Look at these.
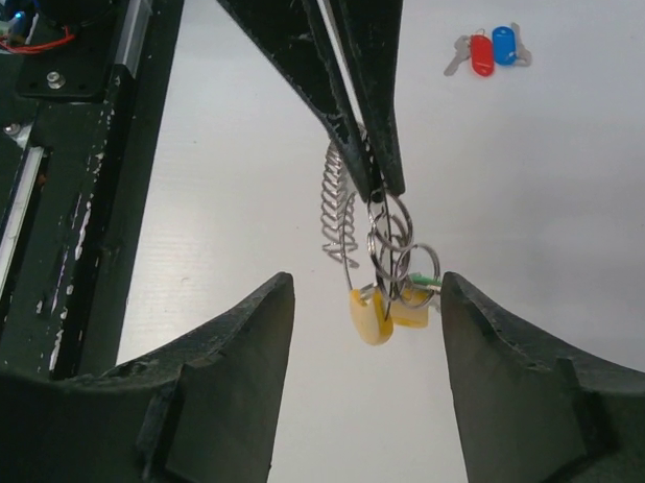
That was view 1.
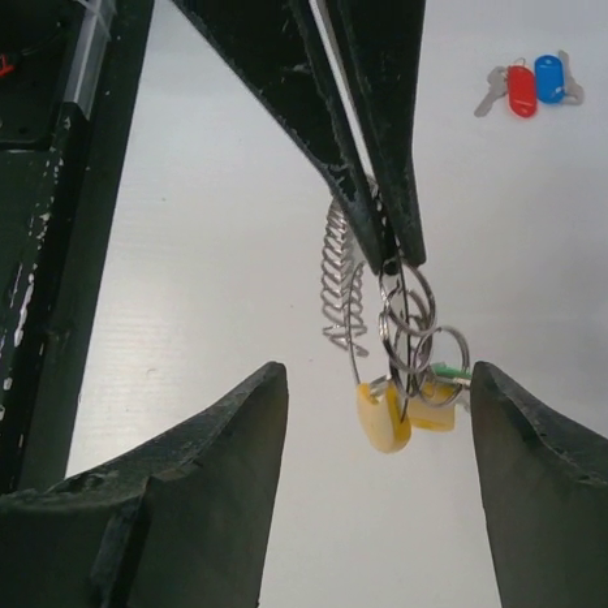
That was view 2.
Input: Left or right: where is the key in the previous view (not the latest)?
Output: right
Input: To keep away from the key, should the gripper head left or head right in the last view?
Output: left
